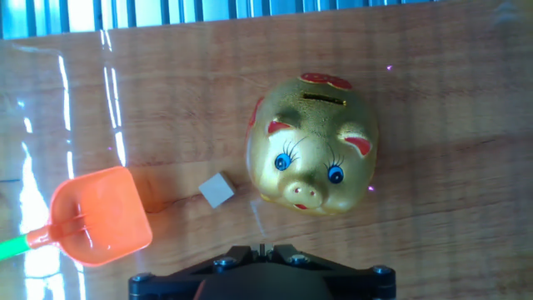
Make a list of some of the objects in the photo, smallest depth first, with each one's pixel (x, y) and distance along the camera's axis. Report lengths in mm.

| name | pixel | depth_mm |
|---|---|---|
| gold piggy bank | [311, 142] | 308 |
| small wooden cube | [218, 188] | 424 |
| orange toy shovel | [97, 218] | 440 |

